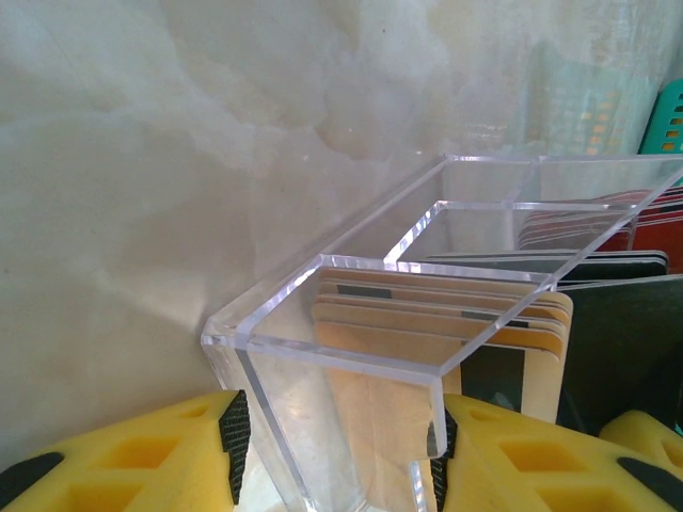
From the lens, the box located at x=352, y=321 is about ninety-one millimetres away.
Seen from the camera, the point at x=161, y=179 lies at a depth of seventy-four millimetres.
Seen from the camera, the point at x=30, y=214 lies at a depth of sixty-one millimetres.
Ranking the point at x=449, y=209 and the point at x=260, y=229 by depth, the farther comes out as the point at x=449, y=209.
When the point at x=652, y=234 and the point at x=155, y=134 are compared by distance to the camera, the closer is the point at x=155, y=134.
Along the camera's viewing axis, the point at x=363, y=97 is one hundred four millimetres out.
